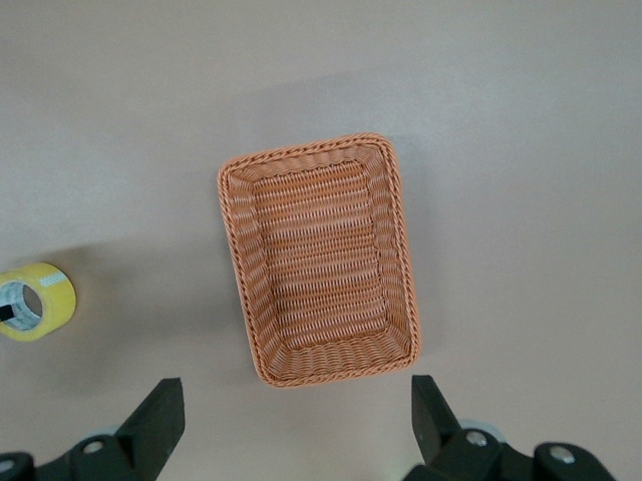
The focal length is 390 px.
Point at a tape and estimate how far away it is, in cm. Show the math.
Location: (23, 325)
Edges: (38, 263), (38, 338)
Size in the image = 338 − 263 = 75 px
Physical size ≈ 11.4 cm
Distance from the camera = focal length × physical size / size in the image = 390 × 11.4 / 75 = 59.3 cm
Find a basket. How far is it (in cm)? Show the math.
Location: (315, 224)
Edges: (301, 145), (345, 377)
Size in the image = √((345 − 301)² + (377 − 145)²) = 236 px
Physical size ≈ 33.5 cm
Distance from the camera = focal length × physical size / size in the image = 390 × 33.5 / 236 = 55.4 cm
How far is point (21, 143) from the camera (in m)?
0.586
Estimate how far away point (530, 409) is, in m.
0.634
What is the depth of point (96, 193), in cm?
59.6
